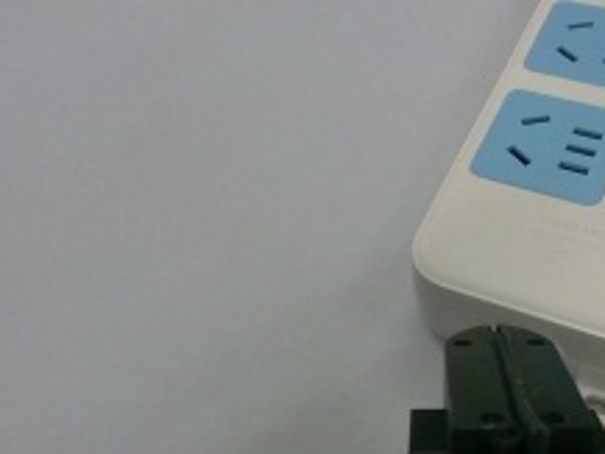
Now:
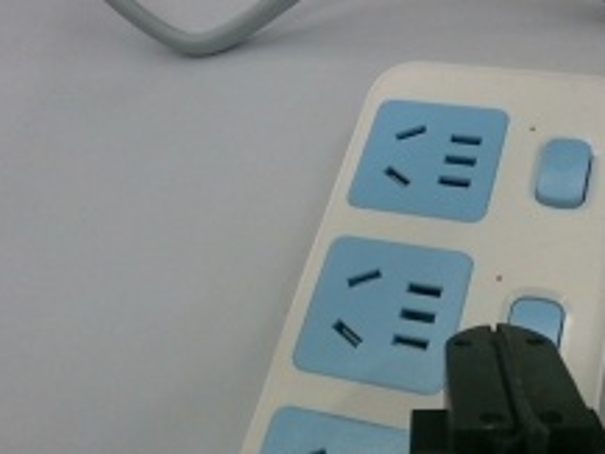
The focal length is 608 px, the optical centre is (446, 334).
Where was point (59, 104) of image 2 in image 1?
out of view
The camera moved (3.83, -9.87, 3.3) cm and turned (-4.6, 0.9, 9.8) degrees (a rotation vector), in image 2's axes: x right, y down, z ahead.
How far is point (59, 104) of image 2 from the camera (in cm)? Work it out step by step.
Same point in image 1: out of view, so can't triangulate
Depth by eye ~ 21.7 cm
